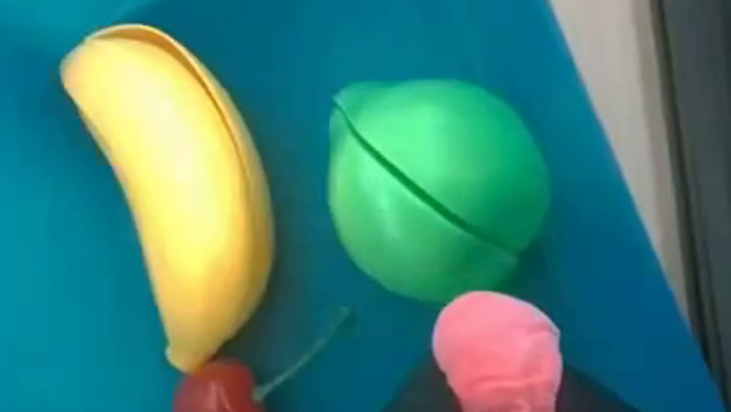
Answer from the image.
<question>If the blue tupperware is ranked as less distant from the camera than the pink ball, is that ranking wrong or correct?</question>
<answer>Wrong.</answer>
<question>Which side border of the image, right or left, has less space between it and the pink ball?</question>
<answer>Right.</answer>
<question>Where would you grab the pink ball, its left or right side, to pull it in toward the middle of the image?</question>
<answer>Left.</answer>
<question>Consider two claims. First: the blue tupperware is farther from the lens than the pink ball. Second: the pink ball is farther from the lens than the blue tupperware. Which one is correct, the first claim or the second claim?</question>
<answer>The first claim.</answer>
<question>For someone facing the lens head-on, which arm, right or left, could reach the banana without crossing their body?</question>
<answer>Right.</answer>
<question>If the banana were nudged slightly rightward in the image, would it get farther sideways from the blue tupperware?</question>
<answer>No.</answer>
